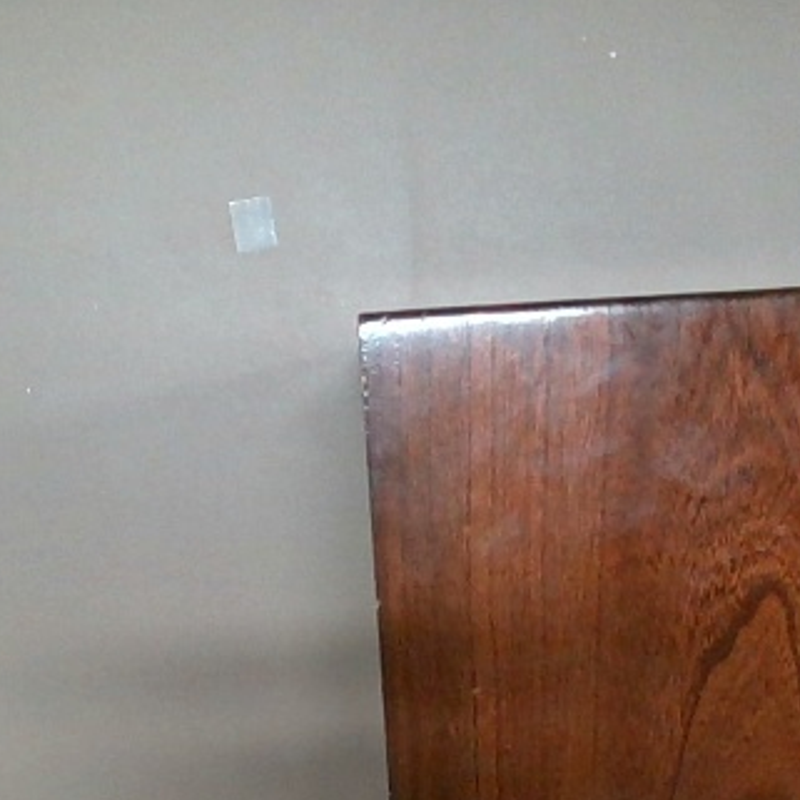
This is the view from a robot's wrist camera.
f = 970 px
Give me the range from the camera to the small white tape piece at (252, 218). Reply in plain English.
Somewhere near 56.3 cm.
